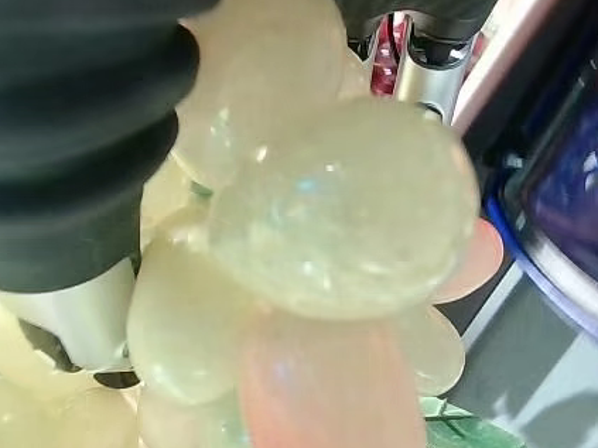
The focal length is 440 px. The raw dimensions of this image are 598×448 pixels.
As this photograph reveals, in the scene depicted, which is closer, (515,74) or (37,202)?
(37,202)

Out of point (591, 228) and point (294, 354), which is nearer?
point (294, 354)

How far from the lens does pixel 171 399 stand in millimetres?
80

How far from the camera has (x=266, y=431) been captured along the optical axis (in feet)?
0.234

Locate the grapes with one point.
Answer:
(338, 211)

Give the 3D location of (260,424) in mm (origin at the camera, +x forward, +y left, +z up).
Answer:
(72, 6, -33)

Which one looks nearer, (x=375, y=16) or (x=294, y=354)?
(x=294, y=354)

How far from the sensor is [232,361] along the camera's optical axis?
7.5cm

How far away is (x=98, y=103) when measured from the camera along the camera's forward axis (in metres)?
0.052

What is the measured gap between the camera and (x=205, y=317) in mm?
74

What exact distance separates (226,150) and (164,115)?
1.3 cm

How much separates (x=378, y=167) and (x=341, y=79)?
19mm

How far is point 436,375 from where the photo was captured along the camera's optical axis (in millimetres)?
108

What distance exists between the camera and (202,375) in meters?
0.075

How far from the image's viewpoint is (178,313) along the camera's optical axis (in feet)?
0.243

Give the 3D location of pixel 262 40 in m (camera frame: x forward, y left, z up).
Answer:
(0.068, 0.005, 0.026)

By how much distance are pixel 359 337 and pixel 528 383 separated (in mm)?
656
